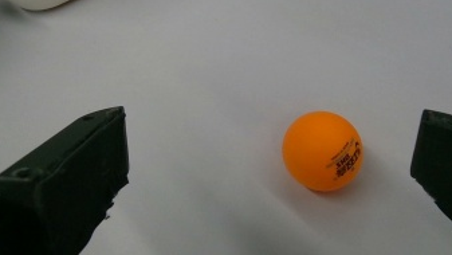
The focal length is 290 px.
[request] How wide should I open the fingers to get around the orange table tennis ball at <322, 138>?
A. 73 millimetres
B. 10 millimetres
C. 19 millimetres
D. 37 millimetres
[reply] D
